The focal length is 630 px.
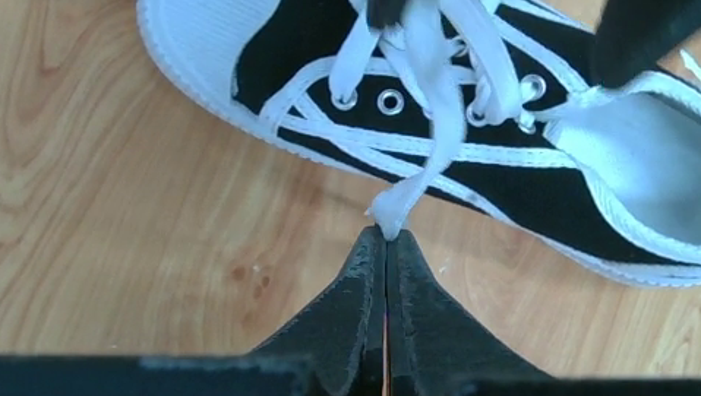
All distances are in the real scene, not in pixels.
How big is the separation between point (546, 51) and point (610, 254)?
72 millimetres

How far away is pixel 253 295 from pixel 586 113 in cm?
14.9

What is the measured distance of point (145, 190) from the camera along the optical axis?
0.849 ft

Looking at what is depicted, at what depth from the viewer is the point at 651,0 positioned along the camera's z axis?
118mm

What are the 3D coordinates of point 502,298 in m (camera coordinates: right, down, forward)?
(0.066, 0.043, 0.272)

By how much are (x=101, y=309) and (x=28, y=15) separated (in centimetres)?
11.9

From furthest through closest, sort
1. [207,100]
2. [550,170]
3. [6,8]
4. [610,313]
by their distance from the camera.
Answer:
[610,313] > [6,8] > [207,100] > [550,170]

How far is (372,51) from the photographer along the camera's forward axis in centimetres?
20.7

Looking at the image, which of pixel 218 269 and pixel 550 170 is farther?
pixel 218 269

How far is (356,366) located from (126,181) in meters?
0.21

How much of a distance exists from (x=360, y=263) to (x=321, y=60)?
11.3 centimetres

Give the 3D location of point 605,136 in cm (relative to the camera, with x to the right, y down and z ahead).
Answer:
(9.7, -2.3, 23.3)

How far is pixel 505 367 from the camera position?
0.07 metres

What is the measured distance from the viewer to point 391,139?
0.21m

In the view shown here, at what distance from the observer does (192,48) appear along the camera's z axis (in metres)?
0.22

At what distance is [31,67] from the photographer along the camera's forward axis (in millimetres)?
252

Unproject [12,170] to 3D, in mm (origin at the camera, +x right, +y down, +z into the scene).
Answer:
(-131, -11, 254)

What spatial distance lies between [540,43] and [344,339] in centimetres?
15.4

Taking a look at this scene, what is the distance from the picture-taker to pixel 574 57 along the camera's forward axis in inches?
7.94

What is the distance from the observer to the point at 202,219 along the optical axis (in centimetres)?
26.1

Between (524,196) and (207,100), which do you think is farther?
(207,100)

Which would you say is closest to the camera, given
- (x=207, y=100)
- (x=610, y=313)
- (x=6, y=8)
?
(x=207, y=100)
